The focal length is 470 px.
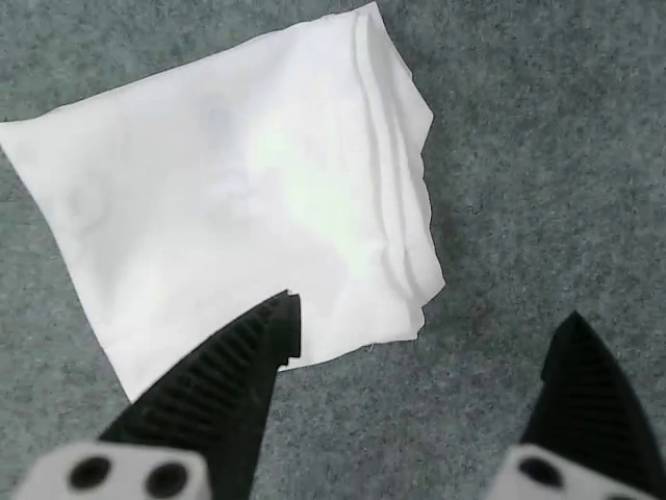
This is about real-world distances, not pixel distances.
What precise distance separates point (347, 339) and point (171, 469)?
0.483 feet

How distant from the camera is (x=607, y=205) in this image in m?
0.229

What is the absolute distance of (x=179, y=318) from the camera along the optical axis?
222 millimetres

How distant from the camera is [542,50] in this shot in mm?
215

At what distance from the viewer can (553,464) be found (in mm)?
73

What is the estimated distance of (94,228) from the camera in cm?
21.6

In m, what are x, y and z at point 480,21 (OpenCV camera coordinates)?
(0.068, -0.100, 0.212)

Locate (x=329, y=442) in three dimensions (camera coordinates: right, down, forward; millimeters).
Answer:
(1, 106, 254)

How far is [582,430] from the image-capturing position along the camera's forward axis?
85mm

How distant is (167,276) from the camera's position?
8.59 inches

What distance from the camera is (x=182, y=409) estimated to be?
0.089m

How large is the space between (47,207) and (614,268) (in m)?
0.272

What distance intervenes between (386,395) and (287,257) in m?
0.094

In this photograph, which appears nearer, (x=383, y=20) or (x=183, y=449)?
(x=183, y=449)

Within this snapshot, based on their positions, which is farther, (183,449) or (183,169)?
(183,169)

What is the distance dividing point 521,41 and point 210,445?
0.696 ft

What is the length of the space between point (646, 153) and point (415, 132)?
112mm

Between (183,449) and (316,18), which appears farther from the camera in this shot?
(316,18)

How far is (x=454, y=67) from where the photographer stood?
216 mm

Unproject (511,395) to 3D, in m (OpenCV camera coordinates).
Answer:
(0.097, 0.079, 0.250)

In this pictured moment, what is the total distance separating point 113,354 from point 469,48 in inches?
8.61
